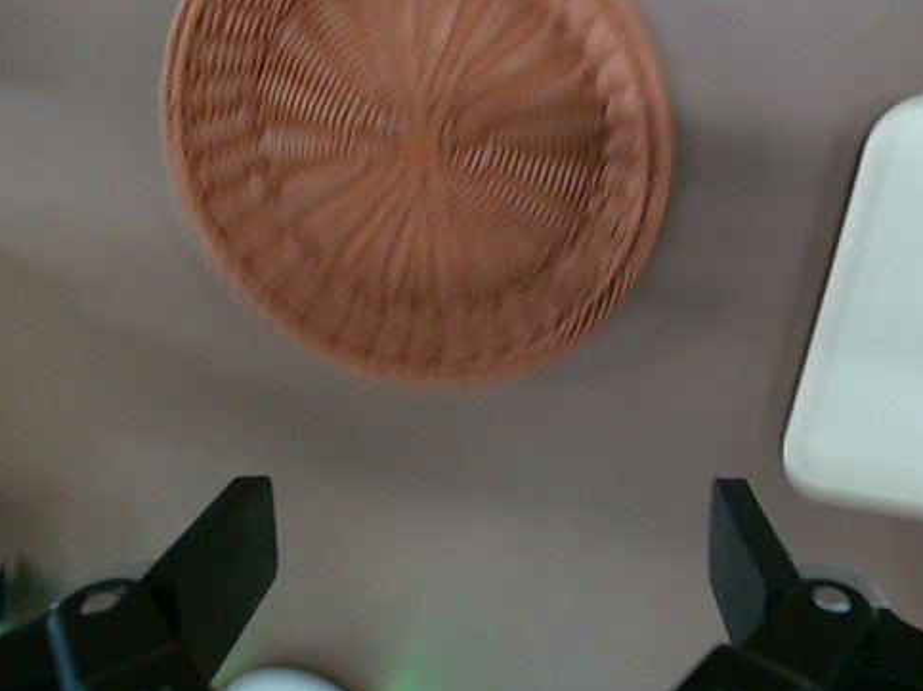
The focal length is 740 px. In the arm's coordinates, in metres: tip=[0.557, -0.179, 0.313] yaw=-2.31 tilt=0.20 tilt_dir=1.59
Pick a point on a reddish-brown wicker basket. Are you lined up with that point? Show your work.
Reddish-brown wicker basket: at (419, 126)
Spot straight below the gripper: (602, 193)
Offset right in the image ~ -0.112 m
Offset up in the image ~ 0.037 m
Image right, in the arm's axes = (cos(yaw), sin(yaw)) = (cos(-2.31), sin(-2.31)) = (-0.674, -0.739)
Image up, in the arm's axes = (-sin(yaw), cos(yaw)) = (0.739, -0.674)
Move = offset right * image right + offset up * image up = -0.112 * (-0.674, -0.739) + 0.037 * (0.739, -0.674) = (0.103, 0.058) m
New position = tip + move = (0.557, -0.179) + (0.103, 0.058) = (0.660, -0.121) m
Length of the move = sqrt(0.103**2 + 0.058**2) = 0.118 m
Lined up (within 0.02 m)? 0.118 >= 0.02, so no
